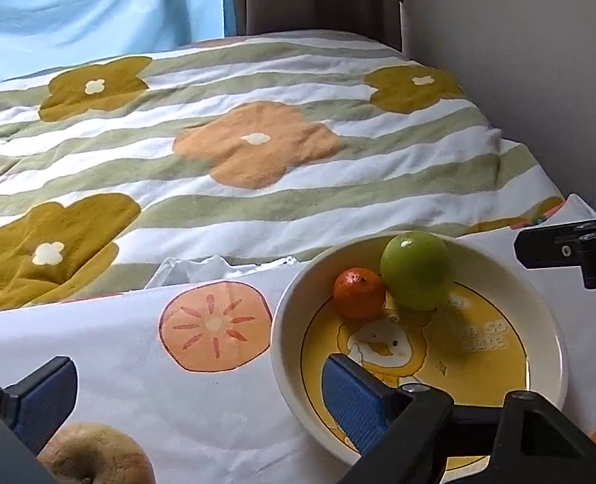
Q: The brownish apple at 101,470 and the bed at 141,163: which one is nearer to the camera?
A: The brownish apple
Q: Point 386,152 and point 594,396: which one is nearer to the camera?
A: Point 594,396
Q: Point 588,67 and the bowl at 549,323: which one is nearer to the camera?
A: The bowl at 549,323
Q: Point 358,90 and point 227,350: which one is nearer to the camera?
A: Point 227,350
Q: Point 370,398 and point 66,55: which one is nearer to the camera?
A: Point 370,398
Q: Next, the distance between point 358,90 and the bowl at 549,323. Report lengths in inches.
A: 32.0 in
